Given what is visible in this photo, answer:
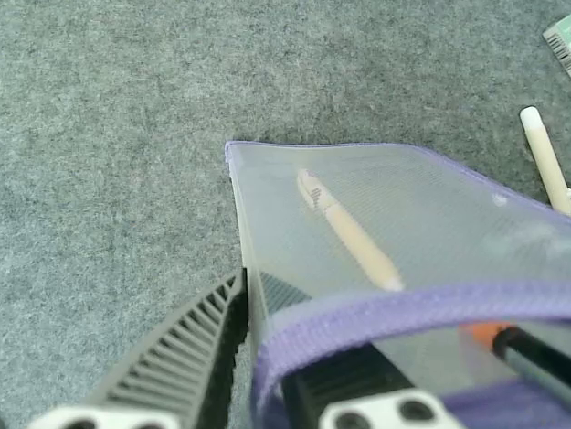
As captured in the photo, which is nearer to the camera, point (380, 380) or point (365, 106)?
point (380, 380)

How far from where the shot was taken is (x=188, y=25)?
28.7cm

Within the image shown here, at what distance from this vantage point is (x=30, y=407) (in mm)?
261

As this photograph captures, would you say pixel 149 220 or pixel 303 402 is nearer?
pixel 303 402

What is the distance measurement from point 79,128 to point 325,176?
6.59 inches

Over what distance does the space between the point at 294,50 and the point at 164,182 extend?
0.13 m

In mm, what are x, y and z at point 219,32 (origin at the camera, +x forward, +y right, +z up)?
(288, -46, 126)

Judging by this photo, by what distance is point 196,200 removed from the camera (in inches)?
10.94

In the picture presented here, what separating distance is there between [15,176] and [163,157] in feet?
0.32

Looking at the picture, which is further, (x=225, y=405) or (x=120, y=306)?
(x=120, y=306)

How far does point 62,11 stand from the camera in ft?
0.92

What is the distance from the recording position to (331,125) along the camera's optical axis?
28.8 cm

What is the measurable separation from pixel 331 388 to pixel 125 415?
3.8 centimetres

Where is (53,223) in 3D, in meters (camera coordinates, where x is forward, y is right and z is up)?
(0.270, -0.152, -0.006)

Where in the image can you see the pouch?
[429,231]

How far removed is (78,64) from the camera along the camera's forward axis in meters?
0.28

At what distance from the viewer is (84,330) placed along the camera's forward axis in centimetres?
26.7

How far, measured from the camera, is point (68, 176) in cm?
27.3
